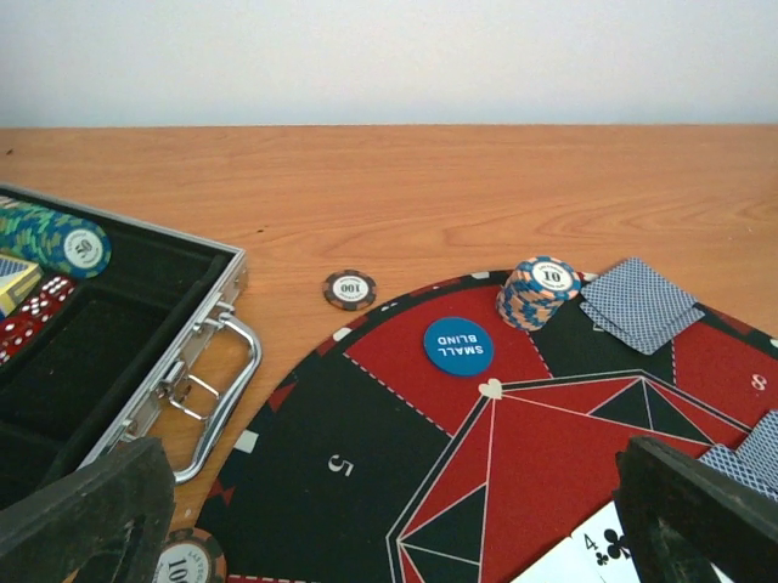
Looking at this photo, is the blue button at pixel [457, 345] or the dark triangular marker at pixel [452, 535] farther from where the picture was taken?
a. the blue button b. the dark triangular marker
a
